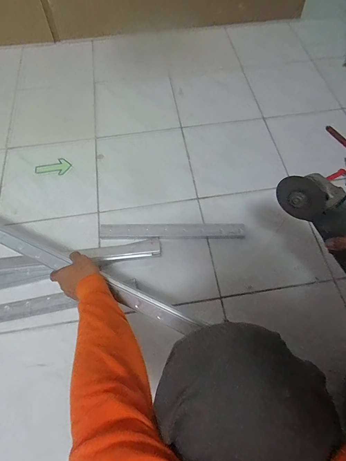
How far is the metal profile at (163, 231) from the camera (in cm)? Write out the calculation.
Endpoints: (99, 231), (244, 231)
Physical size ≈ 40.0 cm
Apparent size = 244 - 99 = 145 px
Focal length ≈ 260 px
Distance from the camera = focal length × physical size / apparent size = 260 × 40.0 / 145 = 71.7 cm
